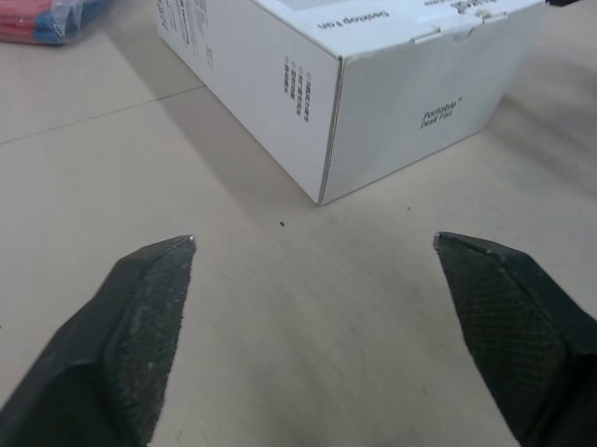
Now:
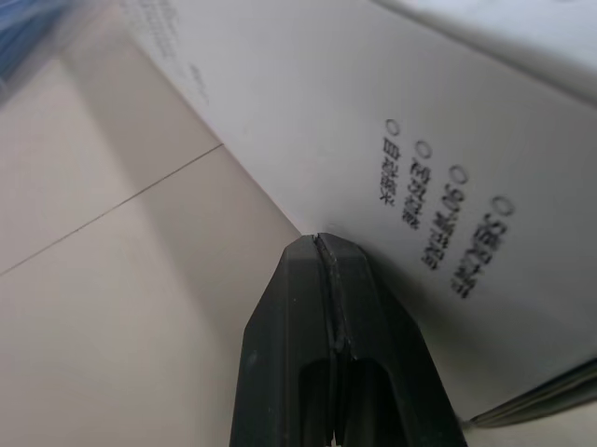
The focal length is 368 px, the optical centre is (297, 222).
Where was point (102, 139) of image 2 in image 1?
[141, 76]
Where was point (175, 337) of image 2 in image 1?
[174, 158]
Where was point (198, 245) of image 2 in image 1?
[191, 127]
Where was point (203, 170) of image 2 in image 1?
[199, 98]
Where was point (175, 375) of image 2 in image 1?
[173, 170]
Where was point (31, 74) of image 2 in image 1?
[94, 34]
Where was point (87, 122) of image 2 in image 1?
[132, 66]
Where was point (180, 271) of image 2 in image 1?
[180, 136]
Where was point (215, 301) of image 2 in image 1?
[196, 148]
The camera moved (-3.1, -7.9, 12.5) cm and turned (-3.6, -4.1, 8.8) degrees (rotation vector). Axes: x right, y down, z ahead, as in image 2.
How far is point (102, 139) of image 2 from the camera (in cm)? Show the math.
In image 1: (141, 76)
Lens distortion: small
Without the rotation = (141, 76) rotated by (3.6, 4.1, -8.8) degrees = (146, 77)
Shift in y = 77 - 139 = -62 px
Pixels from centre = 77 - 222 = -145 px
Depth = (focal length * move down - pixels from centre * move ahead) / shift = (368 * (-7.9) - (-145) * 12.5) / (-62) = (-2907.2 - (-1812.5)) / (-62) = -1094.7 / (-62) = 17.7 cm
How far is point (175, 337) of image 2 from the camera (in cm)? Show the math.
In image 1: (174, 158)
Lens distortion: small
Without the rotation = (174, 158) rotated by (3.6, 4.1, -8.8) degrees = (191, 153)
Shift in y = 153 - 337 = -184 px
Pixels from centre = 153 - 222 = -69 px
Depth = (focal length * move down - pixels from centre * move ahead) / shift = (368 * (-7.9) - (-69) * 12.5) / (-184) = (-2907.2 - (-862.5)) / (-184) = -2044.7 / (-184) = 11.1 cm
